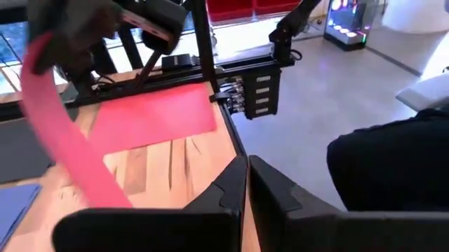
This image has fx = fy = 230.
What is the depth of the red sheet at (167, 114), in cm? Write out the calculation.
Real span ≈ 31.6 cm
Opposite edges: (93, 130), (211, 105)
Span in pixels = √((211 − 93)² + (130 − 105)²) = 121 px
Depth = focal length × real span / span in pixels = 230 × 31.6 / 121 = 60.1 cm
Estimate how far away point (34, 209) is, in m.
0.415
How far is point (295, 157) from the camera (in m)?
1.369
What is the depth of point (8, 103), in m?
0.716
